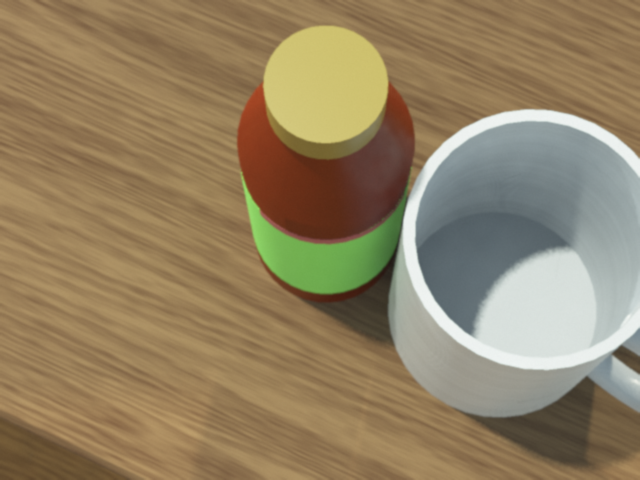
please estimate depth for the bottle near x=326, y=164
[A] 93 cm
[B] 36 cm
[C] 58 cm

[B] 36 cm

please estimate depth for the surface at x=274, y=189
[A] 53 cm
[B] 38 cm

[B] 38 cm

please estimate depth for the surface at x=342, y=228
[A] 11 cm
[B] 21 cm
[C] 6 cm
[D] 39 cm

[D] 39 cm

